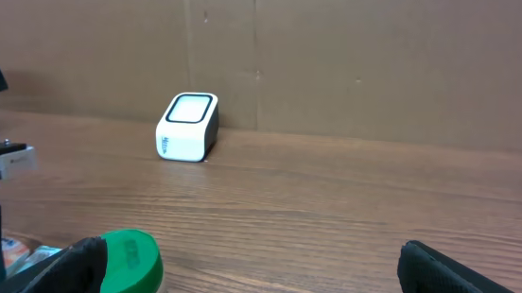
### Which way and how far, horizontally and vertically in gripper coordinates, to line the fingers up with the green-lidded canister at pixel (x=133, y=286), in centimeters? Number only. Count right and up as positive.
-8.2, -10.6

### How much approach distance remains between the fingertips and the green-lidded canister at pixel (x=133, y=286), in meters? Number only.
0.076

